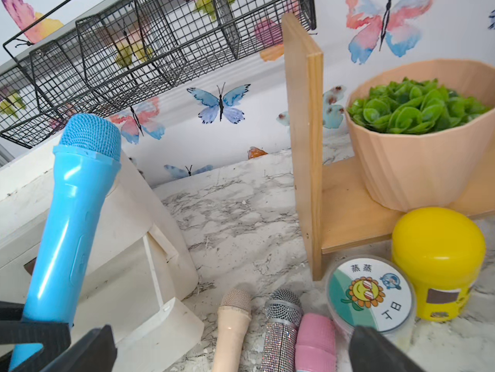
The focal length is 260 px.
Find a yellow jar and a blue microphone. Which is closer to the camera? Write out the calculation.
Yellow jar: pixel (437, 259), depth ~ 24.2 cm
Blue microphone: pixel (71, 227), depth ~ 19.0 cm
Depths: 19.0 < 24.2
Answer: blue microphone
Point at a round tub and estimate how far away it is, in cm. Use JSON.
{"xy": [371, 292], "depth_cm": 27.1}
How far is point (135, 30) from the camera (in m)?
0.51
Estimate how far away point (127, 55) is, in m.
0.54
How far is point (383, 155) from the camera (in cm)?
26.9
